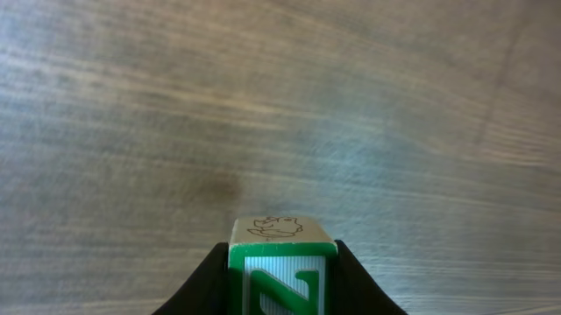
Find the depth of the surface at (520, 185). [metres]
0.203 m from the camera.
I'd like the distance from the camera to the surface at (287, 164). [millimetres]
Maybe 136 mm.
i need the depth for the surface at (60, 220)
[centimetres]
Depth: 10.8 cm.
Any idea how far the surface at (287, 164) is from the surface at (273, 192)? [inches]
About 0.6 in, straight-line.
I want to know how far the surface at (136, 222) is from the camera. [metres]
Close to 0.118 m.
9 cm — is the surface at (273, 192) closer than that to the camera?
No.
